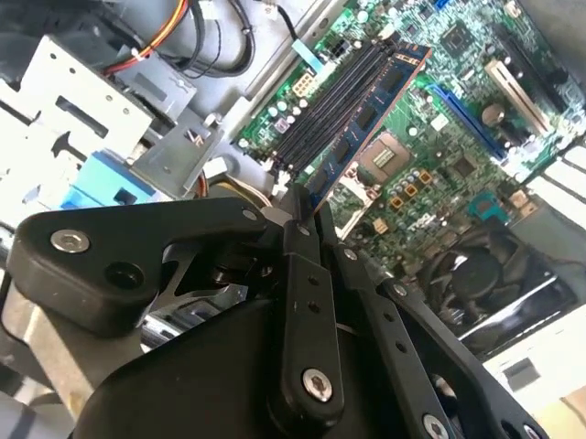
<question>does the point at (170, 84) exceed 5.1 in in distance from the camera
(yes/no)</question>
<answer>Yes.</answer>
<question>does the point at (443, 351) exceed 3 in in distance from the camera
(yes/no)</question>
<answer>Yes.</answer>
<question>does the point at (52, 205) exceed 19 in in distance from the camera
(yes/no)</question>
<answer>No.</answer>
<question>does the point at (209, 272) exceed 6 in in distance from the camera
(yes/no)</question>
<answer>No.</answer>
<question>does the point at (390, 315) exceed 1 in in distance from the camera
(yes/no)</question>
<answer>Yes.</answer>
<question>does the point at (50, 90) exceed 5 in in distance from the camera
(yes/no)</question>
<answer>Yes.</answer>
